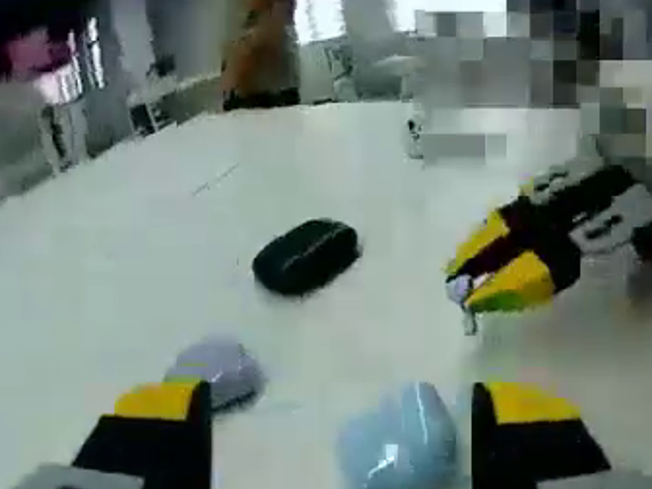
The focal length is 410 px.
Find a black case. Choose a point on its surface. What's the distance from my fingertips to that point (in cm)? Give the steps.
Where the fingertips would meet: pixel (331, 349), depth: about 12.4 cm
Black case: pixel (317, 251), depth: about 29.1 cm
Forward = object depth - fingertip depth = 29.1 - 12.4 = 16.7 cm
Right of the fingertips: about -1.3 cm
Down from the fingertips: about -0.8 cm
Total distance = sqrt(forward^2 + right^2 + down^2) = sqrt(16.7^2 + (-1.3)^2 + (-0.8)^2) = 16.8 cm
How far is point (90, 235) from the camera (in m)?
0.399
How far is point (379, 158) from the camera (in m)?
0.520
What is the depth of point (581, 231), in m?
0.175
